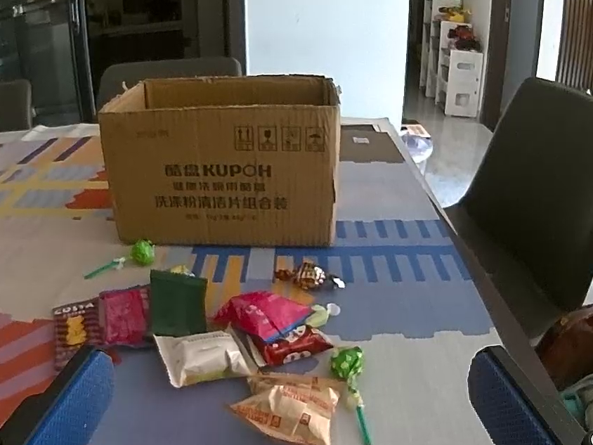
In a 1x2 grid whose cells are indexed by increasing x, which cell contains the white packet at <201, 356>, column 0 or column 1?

Column 0.

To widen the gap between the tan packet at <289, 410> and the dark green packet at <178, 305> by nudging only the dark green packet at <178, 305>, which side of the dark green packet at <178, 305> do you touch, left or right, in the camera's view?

Right.

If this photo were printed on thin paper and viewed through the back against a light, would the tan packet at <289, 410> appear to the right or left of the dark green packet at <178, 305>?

Left.

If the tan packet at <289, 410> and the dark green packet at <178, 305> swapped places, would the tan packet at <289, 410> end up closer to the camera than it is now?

No.

